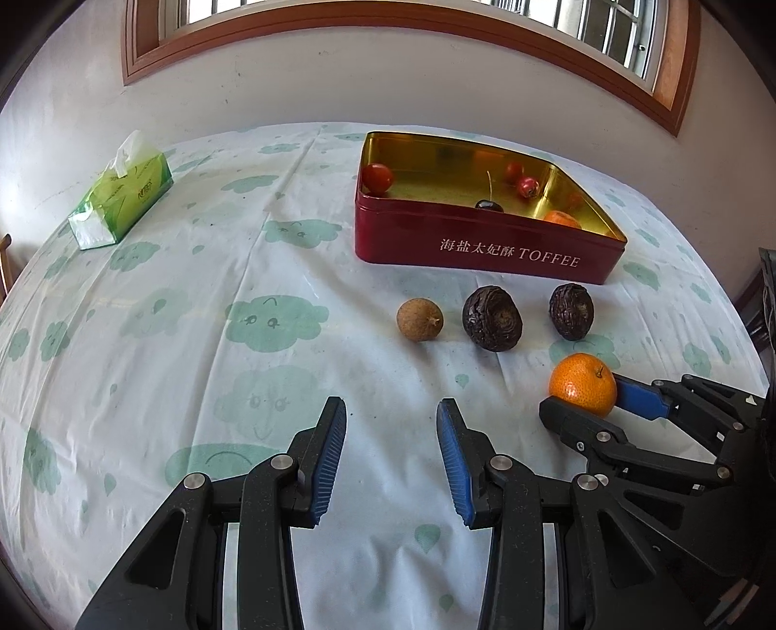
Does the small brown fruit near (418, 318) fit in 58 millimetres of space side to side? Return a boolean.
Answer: True
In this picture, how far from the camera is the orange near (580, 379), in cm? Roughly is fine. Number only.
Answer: 13
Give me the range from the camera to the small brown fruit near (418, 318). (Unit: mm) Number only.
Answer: 157
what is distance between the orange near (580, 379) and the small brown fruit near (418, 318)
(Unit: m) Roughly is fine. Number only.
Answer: 0.09
